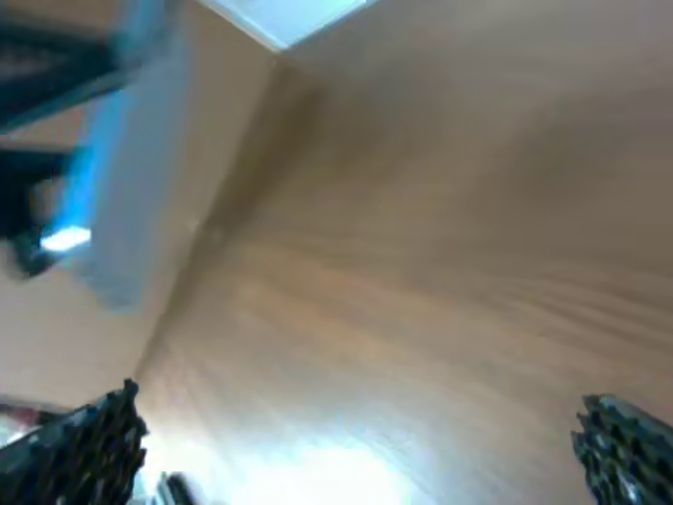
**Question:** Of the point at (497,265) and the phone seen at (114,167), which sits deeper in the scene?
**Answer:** the point at (497,265)

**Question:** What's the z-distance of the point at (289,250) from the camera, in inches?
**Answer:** 23.2 inches

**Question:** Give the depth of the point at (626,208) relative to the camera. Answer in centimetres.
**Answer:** 26.3 centimetres

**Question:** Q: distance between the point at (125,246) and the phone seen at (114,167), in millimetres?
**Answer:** 36 millimetres

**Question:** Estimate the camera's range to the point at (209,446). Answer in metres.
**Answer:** 0.558 metres

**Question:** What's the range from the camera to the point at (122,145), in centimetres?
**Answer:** 18.1 centimetres

